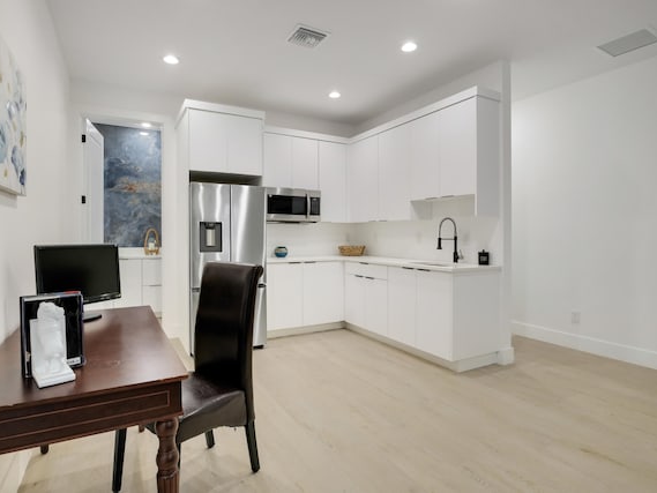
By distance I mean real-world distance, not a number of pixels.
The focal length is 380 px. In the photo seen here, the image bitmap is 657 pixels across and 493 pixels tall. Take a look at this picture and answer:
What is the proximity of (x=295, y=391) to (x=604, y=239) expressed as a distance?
331 cm

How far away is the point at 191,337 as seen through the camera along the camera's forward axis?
3759mm

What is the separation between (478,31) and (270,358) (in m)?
3.36

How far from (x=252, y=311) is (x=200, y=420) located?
20.1 inches

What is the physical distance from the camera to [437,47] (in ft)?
10.9

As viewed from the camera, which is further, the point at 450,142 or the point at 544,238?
the point at 544,238

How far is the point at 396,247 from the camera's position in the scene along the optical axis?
16.0 feet

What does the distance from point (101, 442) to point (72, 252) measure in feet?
3.77

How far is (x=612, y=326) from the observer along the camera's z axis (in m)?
3.78

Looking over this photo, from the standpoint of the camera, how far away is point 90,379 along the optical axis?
118 centimetres

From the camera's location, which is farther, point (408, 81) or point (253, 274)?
point (408, 81)

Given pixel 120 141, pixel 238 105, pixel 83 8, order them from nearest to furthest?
pixel 83 8 < pixel 238 105 < pixel 120 141

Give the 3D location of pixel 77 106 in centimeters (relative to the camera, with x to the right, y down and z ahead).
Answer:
(-260, -145, 383)

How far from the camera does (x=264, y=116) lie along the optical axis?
4503 millimetres

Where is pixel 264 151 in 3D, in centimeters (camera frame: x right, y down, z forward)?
(-77, -114, 453)

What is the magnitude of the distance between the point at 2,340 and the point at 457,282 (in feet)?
9.99

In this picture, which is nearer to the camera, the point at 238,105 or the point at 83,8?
the point at 83,8

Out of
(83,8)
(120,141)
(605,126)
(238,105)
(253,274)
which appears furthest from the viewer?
(120,141)

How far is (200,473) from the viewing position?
1.89 meters

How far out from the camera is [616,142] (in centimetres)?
374

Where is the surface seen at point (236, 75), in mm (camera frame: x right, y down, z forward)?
(-944, -1739, 3828)

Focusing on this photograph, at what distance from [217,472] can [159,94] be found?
3.95 metres

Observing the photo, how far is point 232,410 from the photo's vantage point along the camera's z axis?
1.71 m
